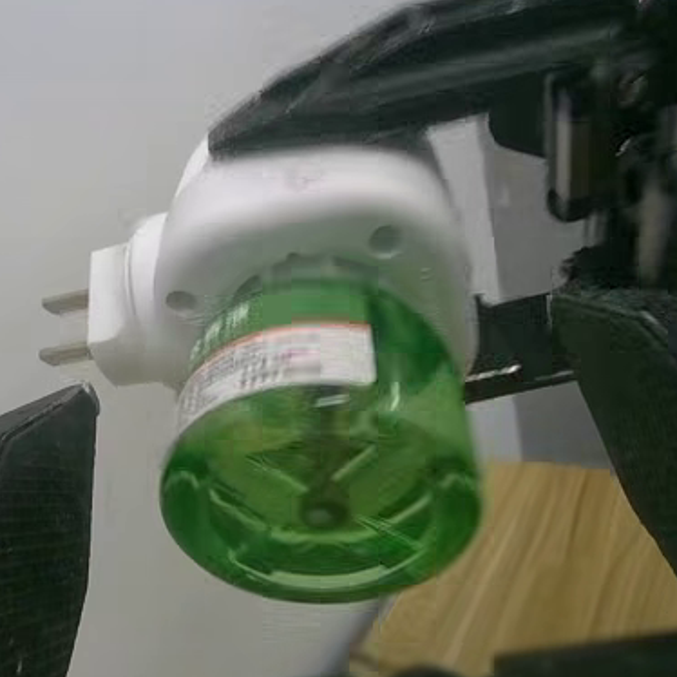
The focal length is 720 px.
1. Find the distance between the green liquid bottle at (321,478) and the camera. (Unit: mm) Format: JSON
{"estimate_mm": 92}
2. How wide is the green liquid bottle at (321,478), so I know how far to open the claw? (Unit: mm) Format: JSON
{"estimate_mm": 38}
